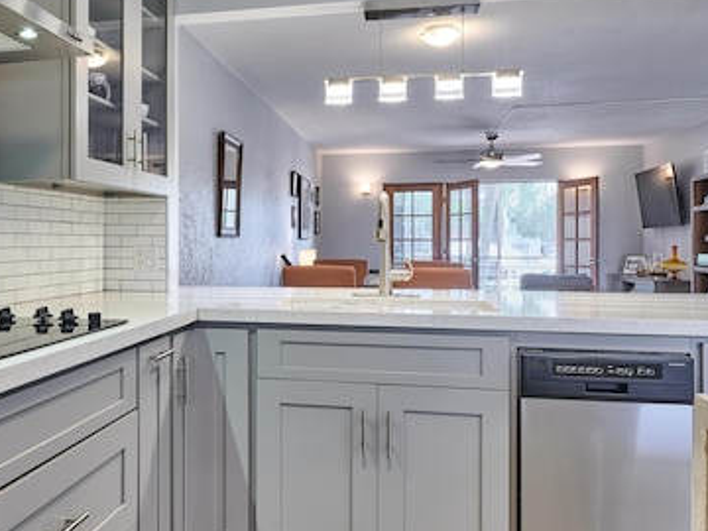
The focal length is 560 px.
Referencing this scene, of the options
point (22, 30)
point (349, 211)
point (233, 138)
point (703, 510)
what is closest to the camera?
point (703, 510)

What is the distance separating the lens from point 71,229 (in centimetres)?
230

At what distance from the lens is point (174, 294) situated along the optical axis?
2.38 m

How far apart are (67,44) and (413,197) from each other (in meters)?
7.01

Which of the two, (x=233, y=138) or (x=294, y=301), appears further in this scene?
(x=233, y=138)

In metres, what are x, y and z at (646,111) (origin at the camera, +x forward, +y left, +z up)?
(5.68, -3.00, 1.59)

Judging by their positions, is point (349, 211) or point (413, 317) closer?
point (413, 317)

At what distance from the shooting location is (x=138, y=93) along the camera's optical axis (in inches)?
82.9

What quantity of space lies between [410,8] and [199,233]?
179 centimetres

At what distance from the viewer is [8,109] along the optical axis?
1780 millimetres

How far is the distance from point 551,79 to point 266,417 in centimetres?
390

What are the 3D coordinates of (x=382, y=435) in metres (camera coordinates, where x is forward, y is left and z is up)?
(1.77, -0.09, -0.52)

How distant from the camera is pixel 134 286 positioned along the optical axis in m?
2.48

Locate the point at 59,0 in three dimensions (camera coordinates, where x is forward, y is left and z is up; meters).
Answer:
(1.72, 0.92, 0.83)

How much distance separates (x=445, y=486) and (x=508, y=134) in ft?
19.2

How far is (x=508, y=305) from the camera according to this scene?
6.39 ft

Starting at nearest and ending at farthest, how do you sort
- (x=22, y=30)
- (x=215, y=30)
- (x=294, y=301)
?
1. (x=22, y=30)
2. (x=294, y=301)
3. (x=215, y=30)

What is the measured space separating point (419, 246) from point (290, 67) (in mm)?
4618

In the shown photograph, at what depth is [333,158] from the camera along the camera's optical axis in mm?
8257

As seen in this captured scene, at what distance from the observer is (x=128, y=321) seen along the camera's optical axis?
61.0 inches

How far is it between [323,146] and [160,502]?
648 cm

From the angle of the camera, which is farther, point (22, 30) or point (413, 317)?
point (413, 317)

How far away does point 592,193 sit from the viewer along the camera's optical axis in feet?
25.1
